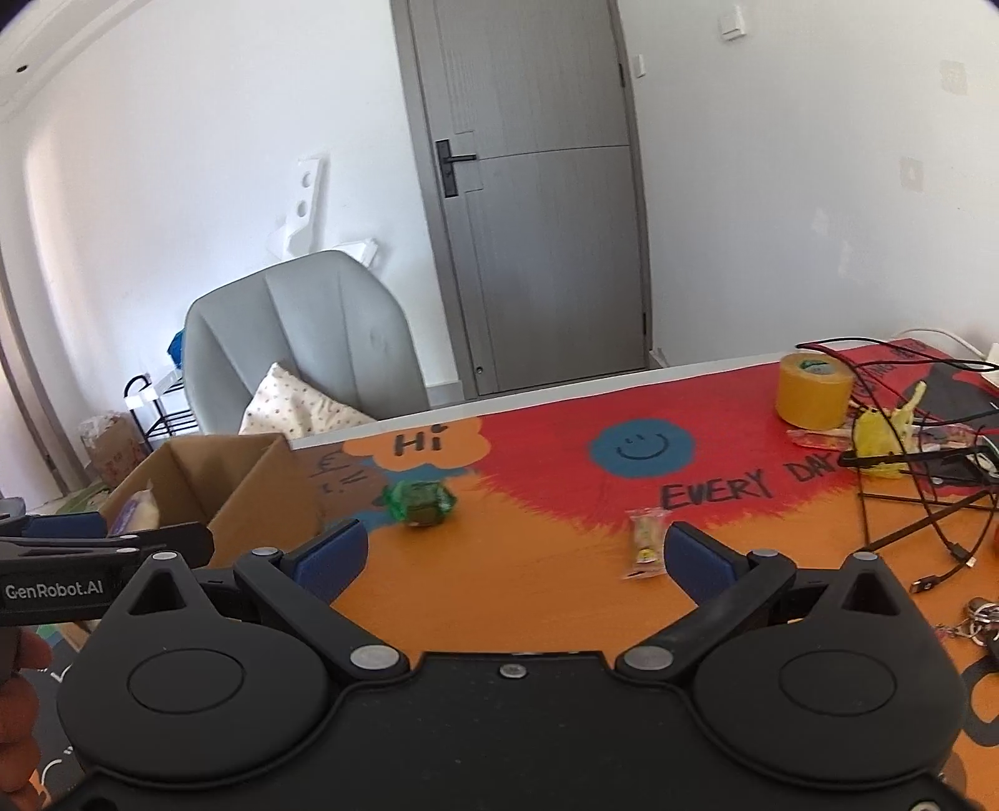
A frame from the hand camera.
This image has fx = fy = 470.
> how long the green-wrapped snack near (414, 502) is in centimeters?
close to 5.2 cm
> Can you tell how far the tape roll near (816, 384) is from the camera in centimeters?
It's roughly 35.3 cm from the lens.
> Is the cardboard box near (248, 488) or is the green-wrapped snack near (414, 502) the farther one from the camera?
Looks like the green-wrapped snack.
